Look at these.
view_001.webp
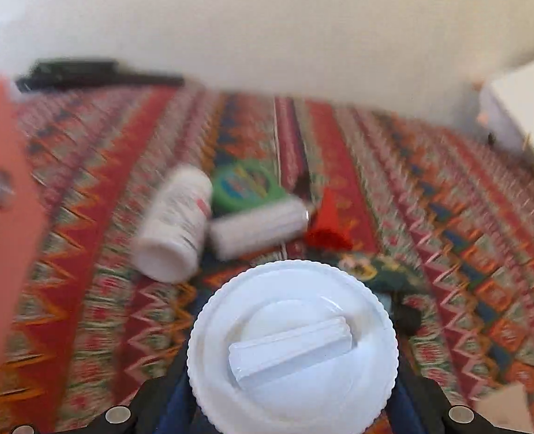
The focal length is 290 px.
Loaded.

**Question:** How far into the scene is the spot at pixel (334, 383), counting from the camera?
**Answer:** It's 7.6 cm away.

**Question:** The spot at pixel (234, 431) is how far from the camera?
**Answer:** The depth is 6.8 cm.

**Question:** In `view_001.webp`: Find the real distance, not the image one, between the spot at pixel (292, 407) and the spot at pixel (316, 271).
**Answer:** Around 4.5 cm.

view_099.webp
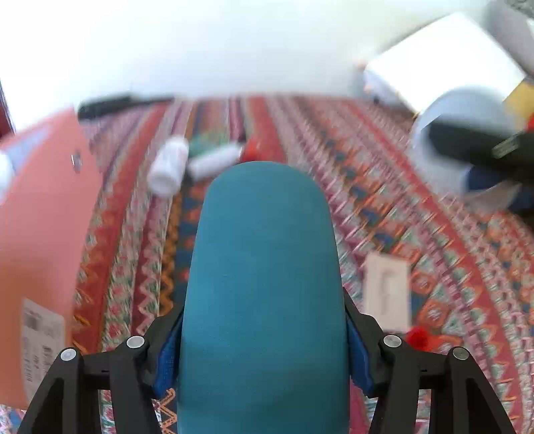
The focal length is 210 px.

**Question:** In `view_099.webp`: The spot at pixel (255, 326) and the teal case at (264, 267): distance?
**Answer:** Around 2.6 cm, point to point.

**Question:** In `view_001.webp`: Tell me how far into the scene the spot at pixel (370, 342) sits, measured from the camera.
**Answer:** Roughly 8.2 cm from the viewpoint.

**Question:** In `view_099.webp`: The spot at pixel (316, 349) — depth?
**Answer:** It's about 7.2 cm away.

